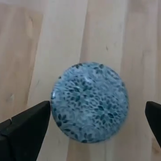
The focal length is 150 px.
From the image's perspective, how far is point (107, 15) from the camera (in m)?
0.16

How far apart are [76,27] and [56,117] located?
98 millimetres

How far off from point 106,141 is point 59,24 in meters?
0.13

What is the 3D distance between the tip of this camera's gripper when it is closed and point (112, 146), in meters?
0.06

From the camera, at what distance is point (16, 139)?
2.57 inches

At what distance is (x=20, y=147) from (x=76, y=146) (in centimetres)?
8.1

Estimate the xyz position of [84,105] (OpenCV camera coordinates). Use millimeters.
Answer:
(3, 17, 101)

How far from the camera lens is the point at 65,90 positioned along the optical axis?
0.335 feet

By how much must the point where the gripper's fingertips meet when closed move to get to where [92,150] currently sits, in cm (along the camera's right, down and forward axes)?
(-0.2, 4.9, 3.1)

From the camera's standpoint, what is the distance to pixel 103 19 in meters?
0.16

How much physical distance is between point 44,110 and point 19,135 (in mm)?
29

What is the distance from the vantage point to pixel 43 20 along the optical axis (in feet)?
0.49

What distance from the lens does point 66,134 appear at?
0.10m

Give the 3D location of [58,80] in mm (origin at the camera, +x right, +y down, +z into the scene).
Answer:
(-16, 0, 106)

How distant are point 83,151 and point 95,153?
0.01m

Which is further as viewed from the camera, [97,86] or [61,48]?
[61,48]

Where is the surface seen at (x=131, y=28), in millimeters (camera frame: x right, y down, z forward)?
(60, -61, 167)

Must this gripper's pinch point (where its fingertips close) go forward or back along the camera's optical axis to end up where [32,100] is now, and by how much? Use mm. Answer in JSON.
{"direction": "forward", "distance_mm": 27}

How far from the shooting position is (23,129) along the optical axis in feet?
0.23

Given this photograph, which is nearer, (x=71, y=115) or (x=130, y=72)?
(x=71, y=115)

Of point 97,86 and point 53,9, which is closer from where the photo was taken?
point 97,86

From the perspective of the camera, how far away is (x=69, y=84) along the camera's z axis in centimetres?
10.3

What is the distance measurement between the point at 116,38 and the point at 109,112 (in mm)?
94

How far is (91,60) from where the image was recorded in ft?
0.50

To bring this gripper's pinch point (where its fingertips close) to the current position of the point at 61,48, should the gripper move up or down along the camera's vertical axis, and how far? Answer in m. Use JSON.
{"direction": "up", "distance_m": 0.053}
